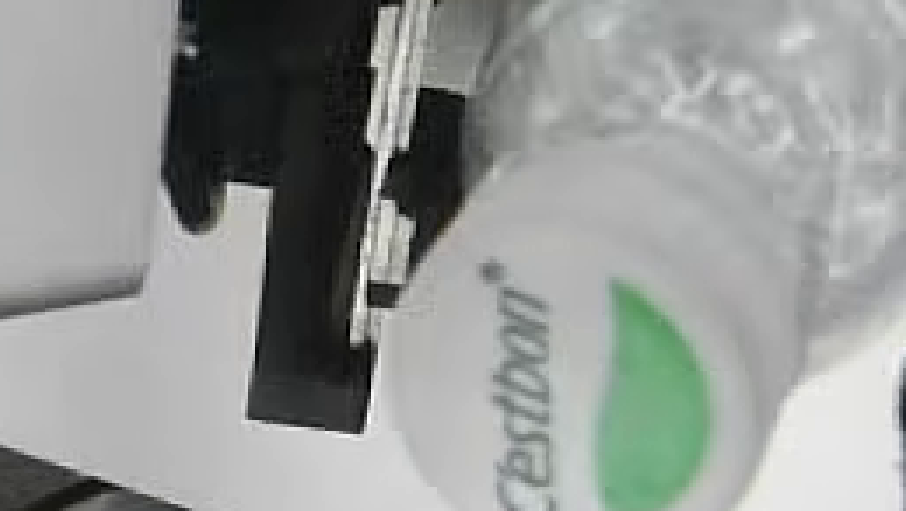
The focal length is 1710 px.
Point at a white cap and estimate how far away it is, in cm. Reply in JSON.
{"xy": [596, 337], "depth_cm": 13.5}
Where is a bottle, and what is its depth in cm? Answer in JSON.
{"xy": [736, 110], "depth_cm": 17.6}
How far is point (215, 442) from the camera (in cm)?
36.8
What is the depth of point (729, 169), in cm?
15.2
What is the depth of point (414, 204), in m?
0.25
